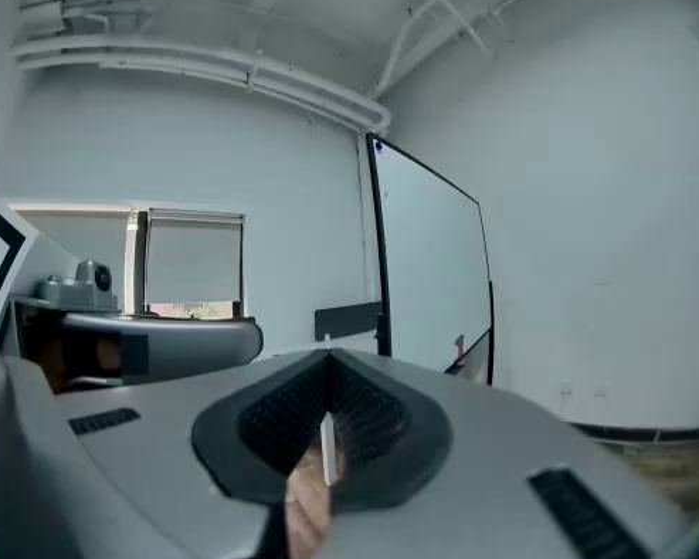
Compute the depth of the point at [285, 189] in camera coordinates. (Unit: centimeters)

156.6 cm.

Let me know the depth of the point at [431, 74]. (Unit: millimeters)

1490 mm.

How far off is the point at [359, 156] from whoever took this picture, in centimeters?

196.3 cm.

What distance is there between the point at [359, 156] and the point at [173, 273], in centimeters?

196.6 cm.

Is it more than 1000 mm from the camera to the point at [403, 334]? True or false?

False.

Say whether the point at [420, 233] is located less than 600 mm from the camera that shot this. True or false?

False.

